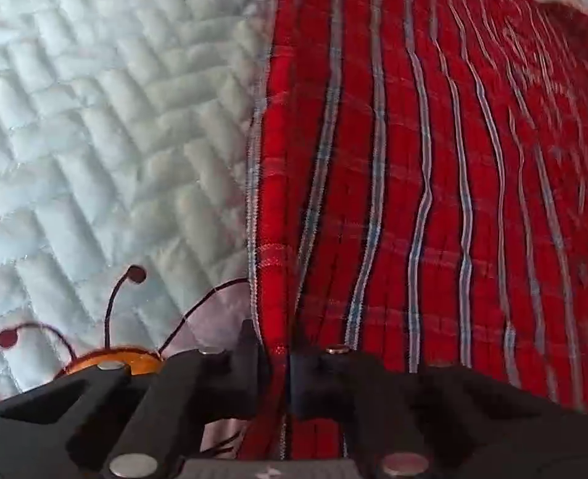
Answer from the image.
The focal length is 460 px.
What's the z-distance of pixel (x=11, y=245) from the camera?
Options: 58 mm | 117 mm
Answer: 117 mm
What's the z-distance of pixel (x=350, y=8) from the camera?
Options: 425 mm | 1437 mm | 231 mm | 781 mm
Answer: 231 mm
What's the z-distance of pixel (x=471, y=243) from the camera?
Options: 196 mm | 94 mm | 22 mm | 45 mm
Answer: 196 mm
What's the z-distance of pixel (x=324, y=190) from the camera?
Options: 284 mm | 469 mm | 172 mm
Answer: 172 mm
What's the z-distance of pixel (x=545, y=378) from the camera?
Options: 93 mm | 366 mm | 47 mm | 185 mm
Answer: 185 mm
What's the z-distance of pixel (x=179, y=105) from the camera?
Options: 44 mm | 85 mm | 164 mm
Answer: 164 mm
